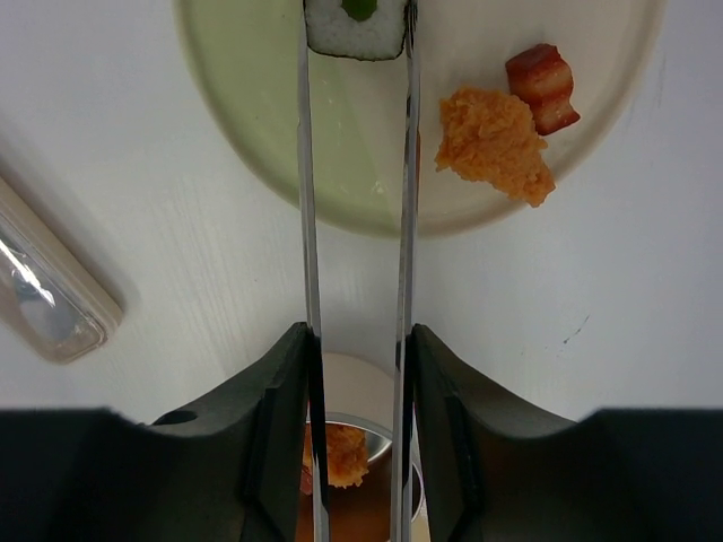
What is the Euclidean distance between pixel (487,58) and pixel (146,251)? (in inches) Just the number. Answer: 7.9
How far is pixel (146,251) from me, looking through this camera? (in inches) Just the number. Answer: 9.6
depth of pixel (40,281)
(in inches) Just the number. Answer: 9.0
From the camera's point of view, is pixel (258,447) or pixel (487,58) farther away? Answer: pixel (487,58)
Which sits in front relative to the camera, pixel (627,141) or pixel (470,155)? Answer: pixel (470,155)
